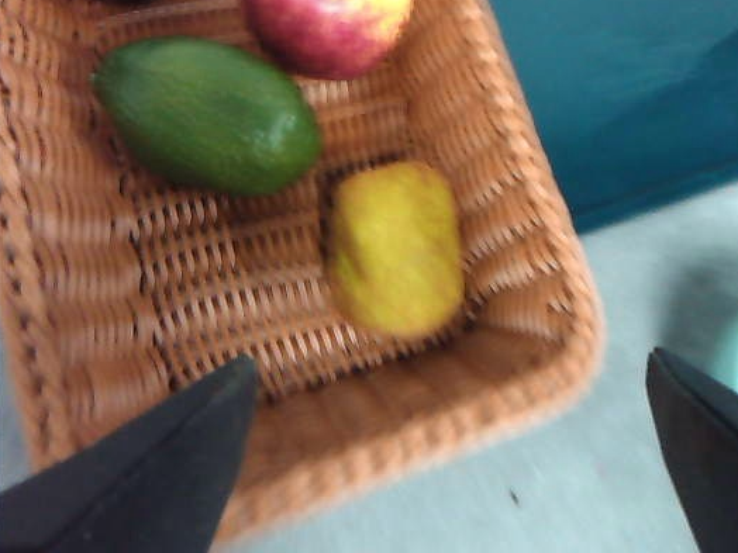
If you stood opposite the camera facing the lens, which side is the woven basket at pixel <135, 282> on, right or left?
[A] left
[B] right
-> [B]
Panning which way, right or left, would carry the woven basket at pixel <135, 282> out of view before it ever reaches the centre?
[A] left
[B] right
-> [B]
